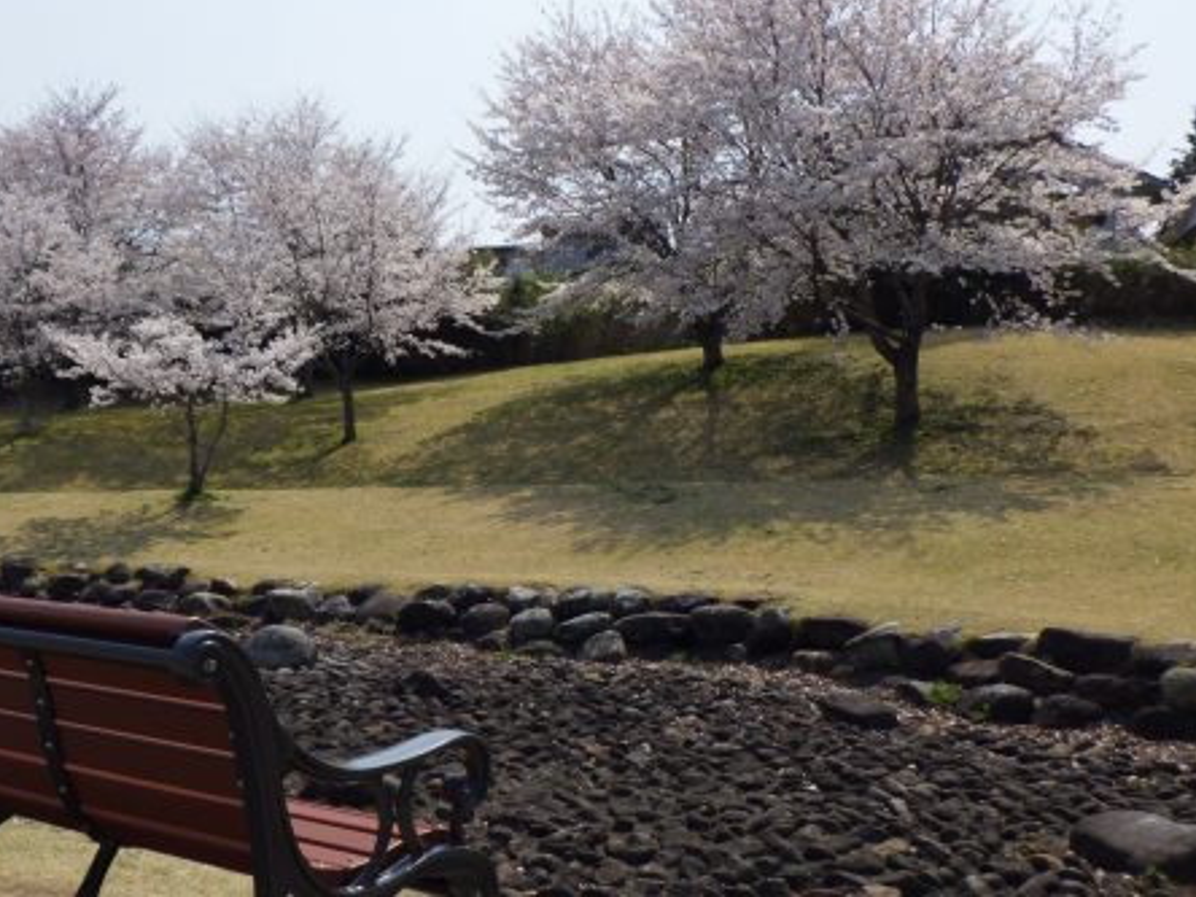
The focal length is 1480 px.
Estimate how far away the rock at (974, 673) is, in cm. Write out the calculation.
Edge pixels: (949, 671), (1000, 671)
True size ≈ 33.9 cm
Apparent size = 1000 - 949 = 51 px
Distance = focal length · true size / apparent size = 1480 · 33.9 / 51 = 983.8 cm
